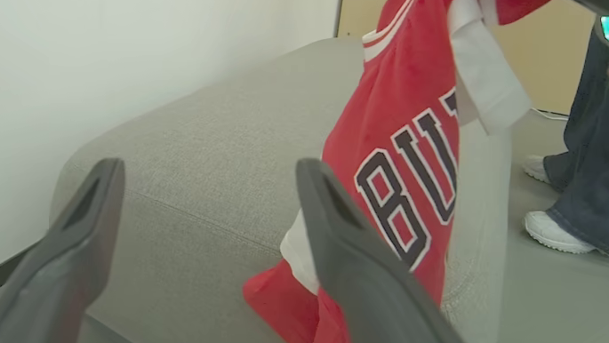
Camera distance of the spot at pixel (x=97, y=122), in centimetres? around 84.3 centimetres
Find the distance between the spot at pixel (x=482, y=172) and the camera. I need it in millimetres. around 615 millimetres
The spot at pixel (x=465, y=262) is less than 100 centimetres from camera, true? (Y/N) Y
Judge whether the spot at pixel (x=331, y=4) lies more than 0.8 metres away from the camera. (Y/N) Y
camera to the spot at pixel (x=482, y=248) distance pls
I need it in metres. around 0.493 metres
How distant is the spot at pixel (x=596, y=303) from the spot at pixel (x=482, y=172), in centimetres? around 50.2 centimetres
